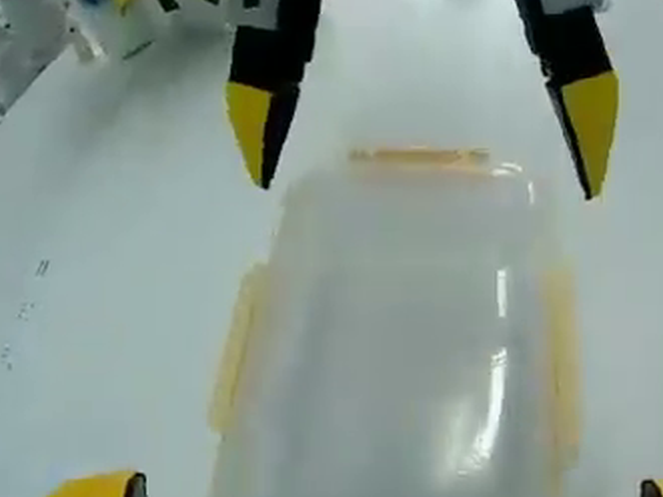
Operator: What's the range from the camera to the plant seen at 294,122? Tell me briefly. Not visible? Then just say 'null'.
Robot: null
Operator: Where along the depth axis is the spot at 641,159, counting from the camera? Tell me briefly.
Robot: Its depth is about 22.8 centimeters.
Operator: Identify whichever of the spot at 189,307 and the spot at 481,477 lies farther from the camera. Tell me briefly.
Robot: The spot at 189,307 sits farther back.
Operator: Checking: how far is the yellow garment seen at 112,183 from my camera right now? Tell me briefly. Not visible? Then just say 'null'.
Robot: null
